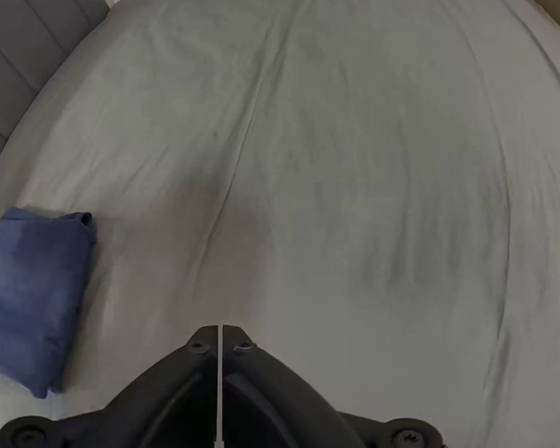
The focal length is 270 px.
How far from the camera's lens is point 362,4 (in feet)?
1.174

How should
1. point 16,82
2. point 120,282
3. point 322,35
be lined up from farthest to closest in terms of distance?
point 16,82 > point 322,35 > point 120,282

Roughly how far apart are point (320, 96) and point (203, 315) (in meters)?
0.243

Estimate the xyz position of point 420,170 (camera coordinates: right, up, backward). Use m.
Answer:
(0.128, 0.045, -0.226)

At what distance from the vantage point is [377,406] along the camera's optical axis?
0.525 ft

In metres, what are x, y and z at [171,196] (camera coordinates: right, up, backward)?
(-0.102, 0.026, -0.241)

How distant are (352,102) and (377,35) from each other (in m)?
0.158

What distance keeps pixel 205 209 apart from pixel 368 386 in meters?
0.193

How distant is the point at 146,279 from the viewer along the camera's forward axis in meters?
0.211

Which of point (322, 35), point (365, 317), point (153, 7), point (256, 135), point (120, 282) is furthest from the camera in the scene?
point (153, 7)

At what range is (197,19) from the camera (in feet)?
1.302

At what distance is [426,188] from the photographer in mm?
219

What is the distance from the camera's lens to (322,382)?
171mm

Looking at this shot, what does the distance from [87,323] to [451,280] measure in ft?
1.026

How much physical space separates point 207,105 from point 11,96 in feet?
1.726

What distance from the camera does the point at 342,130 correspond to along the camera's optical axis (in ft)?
0.823

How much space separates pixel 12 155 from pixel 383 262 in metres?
0.616

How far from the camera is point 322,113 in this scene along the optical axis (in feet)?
0.860

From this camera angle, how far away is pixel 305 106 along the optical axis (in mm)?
269

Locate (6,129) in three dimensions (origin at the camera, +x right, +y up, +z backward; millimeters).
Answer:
(-583, 208, -356)

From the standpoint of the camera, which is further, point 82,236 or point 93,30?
point 93,30

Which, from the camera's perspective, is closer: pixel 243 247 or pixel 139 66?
pixel 243 247

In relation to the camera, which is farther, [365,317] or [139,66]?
[139,66]
